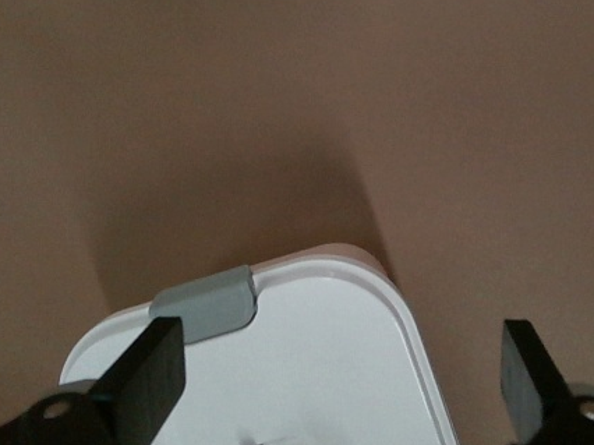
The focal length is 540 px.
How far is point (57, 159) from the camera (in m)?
0.47
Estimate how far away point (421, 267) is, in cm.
47.0
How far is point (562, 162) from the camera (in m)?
0.46
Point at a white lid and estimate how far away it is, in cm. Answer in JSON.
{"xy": [324, 382], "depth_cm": 32.6}
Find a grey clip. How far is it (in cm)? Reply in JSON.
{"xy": [215, 304], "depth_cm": 31.6}
